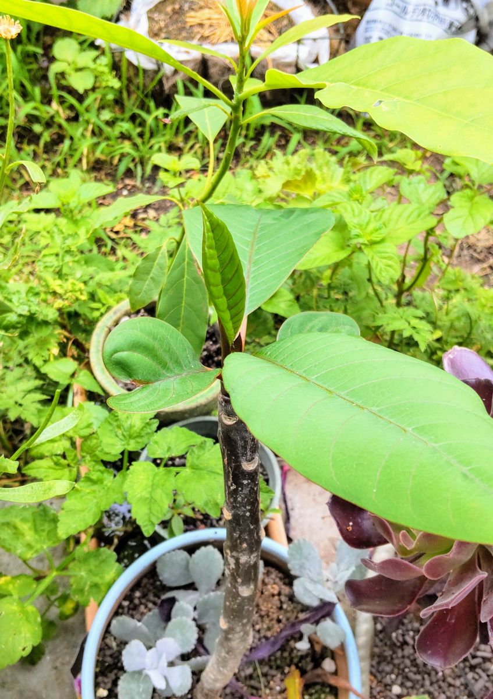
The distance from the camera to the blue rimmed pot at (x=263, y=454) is 92 cm.
